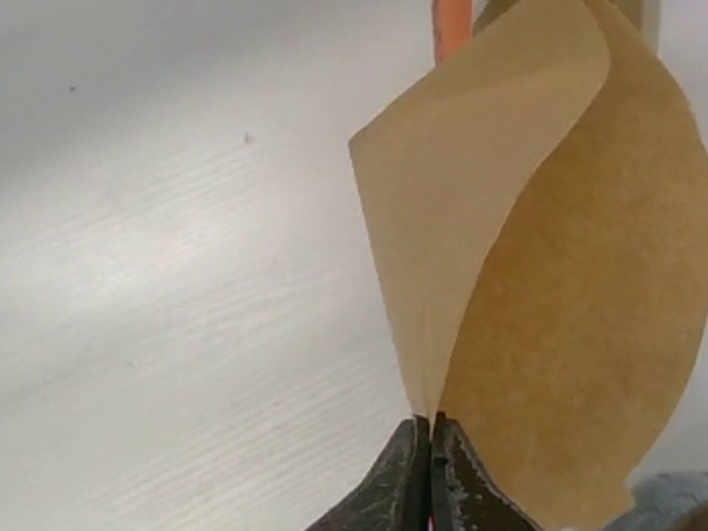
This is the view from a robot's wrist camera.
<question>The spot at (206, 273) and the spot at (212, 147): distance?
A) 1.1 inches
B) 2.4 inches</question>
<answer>B</answer>
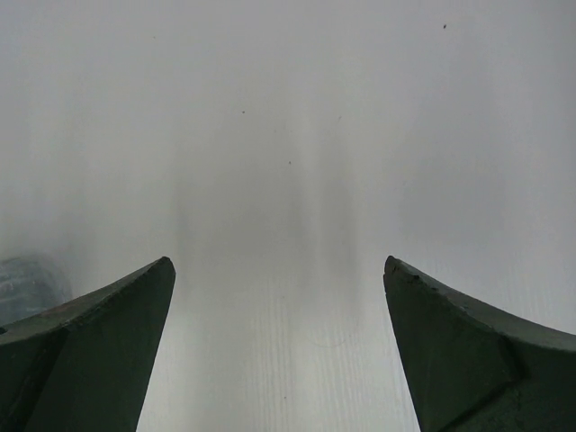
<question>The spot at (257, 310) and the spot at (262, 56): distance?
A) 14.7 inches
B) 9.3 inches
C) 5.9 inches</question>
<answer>B</answer>
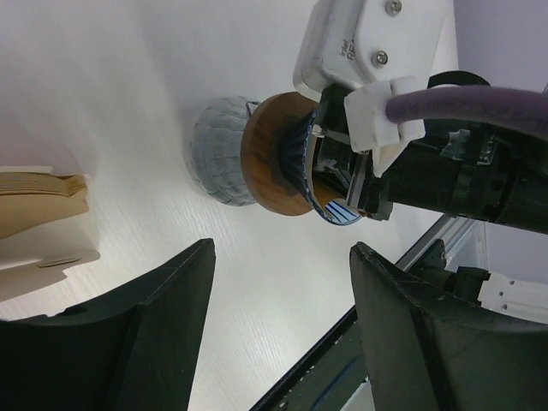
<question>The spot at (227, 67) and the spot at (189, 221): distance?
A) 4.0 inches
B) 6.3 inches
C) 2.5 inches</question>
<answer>B</answer>
